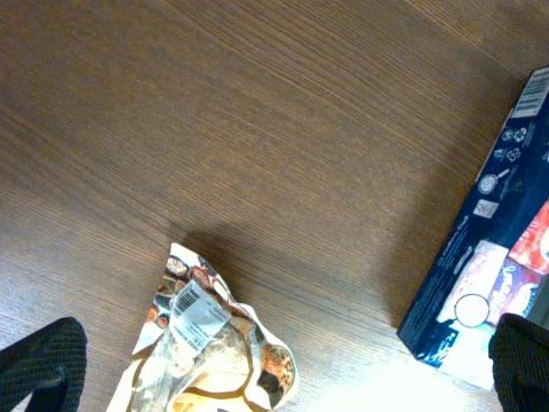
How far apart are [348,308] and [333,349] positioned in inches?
1.61

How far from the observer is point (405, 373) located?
343 millimetres

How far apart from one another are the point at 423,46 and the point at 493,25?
2.65 inches

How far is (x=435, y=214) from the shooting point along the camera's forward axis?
32.5 cm

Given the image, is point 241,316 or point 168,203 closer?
point 241,316

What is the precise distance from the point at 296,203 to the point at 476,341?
0.181 metres

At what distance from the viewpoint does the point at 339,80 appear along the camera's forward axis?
0.999ft

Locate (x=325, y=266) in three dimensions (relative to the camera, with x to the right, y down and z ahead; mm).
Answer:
(45, 53, 324)

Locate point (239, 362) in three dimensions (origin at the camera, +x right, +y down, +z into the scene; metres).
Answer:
(-0.025, 0.113, 0.270)

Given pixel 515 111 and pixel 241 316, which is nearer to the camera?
pixel 241 316

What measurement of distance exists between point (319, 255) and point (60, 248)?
0.210 m

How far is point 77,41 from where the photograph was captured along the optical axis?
0.289 m

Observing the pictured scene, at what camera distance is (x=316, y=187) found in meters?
0.315

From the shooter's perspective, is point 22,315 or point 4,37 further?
point 22,315

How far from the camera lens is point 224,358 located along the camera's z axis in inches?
10.71

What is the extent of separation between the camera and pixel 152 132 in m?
0.301

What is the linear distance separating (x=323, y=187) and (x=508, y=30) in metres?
0.215

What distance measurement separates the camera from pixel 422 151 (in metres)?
0.317

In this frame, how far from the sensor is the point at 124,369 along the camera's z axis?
0.324 meters

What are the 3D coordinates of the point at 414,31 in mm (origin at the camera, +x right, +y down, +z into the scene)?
(118, -147, 303)

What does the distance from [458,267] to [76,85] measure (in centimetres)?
33.1
